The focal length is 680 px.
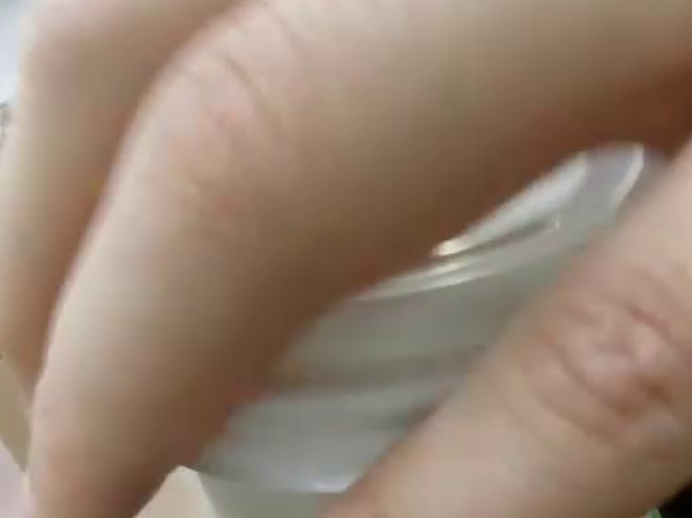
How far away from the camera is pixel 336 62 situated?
49 millimetres

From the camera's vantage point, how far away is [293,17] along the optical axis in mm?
51

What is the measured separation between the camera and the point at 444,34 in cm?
4.9

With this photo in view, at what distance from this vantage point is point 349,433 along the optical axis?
68 mm

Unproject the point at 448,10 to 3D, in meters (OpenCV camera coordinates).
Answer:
(0.007, -0.019, 0.049)

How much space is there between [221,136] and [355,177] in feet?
0.035

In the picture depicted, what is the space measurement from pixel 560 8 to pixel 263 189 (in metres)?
0.027

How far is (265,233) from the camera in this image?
0.052m

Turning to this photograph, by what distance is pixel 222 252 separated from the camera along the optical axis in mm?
53

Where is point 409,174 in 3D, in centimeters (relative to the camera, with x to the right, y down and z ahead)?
(0.5, -0.6, 5.1)

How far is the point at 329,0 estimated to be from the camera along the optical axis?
51 mm

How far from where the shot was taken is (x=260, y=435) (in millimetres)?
69

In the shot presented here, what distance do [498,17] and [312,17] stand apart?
14 millimetres

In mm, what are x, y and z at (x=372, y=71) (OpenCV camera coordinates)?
(2, -14, 49)

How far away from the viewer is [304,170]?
5.0cm
